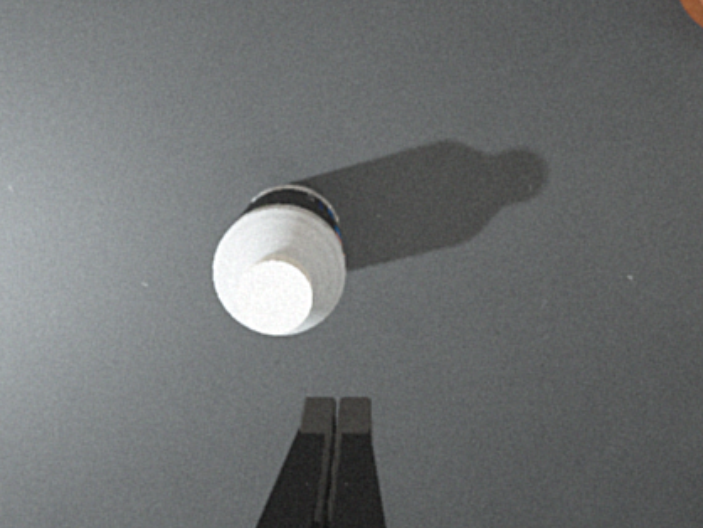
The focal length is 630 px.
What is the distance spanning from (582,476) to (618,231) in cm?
17.2

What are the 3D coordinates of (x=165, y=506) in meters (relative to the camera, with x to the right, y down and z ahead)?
(-0.121, 0.159, 0.416)

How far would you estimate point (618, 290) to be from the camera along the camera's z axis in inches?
15.44

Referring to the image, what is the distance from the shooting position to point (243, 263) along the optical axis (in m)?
0.270

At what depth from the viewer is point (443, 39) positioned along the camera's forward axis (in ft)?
1.152

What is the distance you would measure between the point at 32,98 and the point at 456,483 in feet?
1.146

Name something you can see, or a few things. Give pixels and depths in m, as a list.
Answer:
- bottle (281,261): 0.252 m

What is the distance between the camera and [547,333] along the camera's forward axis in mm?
397

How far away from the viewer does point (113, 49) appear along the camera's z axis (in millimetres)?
346

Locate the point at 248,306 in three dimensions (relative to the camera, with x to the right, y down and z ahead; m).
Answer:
(-0.041, 0.017, 0.254)

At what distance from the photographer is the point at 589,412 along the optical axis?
413 millimetres

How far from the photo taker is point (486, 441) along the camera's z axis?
414 millimetres

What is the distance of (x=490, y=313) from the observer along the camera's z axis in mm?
392
